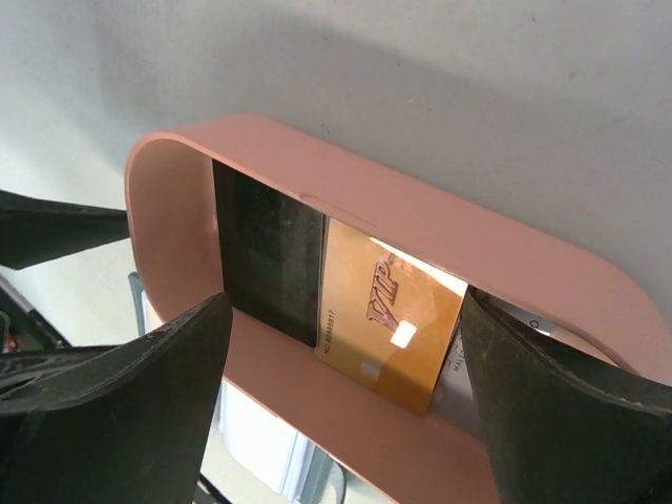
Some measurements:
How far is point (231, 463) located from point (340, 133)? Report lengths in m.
0.278 m.
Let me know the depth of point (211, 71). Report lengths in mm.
182 mm.
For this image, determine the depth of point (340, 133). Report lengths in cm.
15.9 cm.
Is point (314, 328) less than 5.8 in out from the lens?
No.
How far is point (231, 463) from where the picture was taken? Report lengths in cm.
33.6 cm.
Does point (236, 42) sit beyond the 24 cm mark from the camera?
No.
